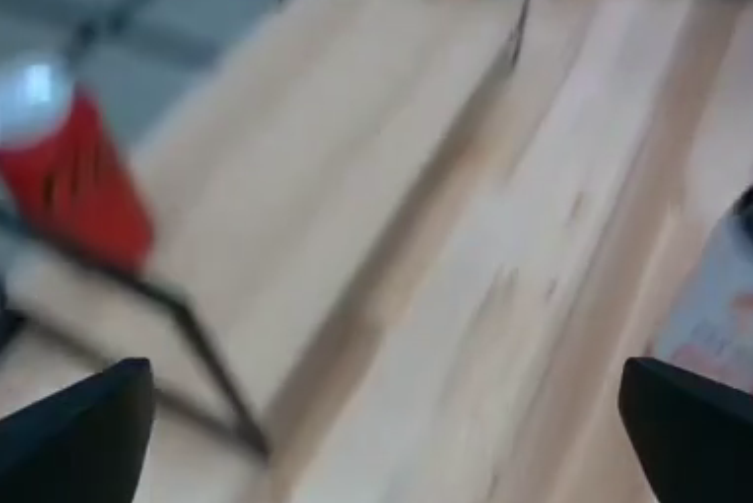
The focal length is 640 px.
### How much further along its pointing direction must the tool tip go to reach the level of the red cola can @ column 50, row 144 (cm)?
22.5 centimeters

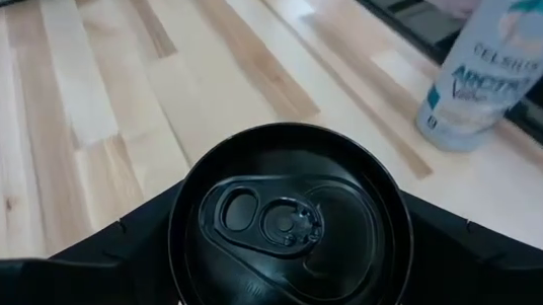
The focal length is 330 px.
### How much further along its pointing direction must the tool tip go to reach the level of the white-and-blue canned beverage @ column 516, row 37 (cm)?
10.8 centimeters

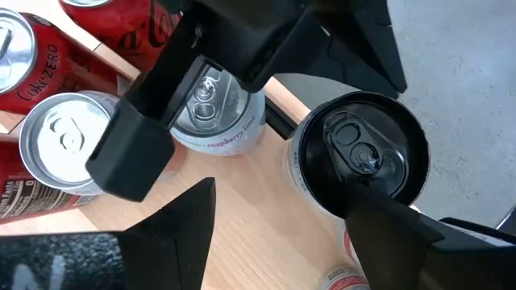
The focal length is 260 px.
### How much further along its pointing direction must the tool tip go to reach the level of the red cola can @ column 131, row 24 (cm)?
8.9 centimeters

